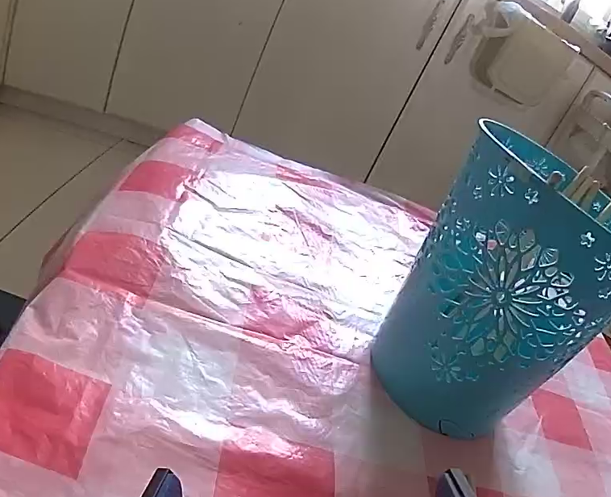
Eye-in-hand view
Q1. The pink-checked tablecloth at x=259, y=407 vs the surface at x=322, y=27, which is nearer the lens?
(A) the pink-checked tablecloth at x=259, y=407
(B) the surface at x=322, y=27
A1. A

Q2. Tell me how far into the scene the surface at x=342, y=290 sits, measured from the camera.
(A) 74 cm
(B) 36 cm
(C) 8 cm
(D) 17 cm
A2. B

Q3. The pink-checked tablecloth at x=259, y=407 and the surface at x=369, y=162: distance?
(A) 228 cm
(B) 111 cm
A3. B

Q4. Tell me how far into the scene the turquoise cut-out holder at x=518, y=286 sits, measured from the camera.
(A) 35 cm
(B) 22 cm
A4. B

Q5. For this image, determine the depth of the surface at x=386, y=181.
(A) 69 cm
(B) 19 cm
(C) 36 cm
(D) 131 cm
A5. D

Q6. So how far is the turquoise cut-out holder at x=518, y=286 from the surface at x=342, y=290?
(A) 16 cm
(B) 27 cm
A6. A

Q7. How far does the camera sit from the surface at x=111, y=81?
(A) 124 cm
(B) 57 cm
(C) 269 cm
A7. A

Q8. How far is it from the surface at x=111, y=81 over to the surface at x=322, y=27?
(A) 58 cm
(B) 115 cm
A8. A

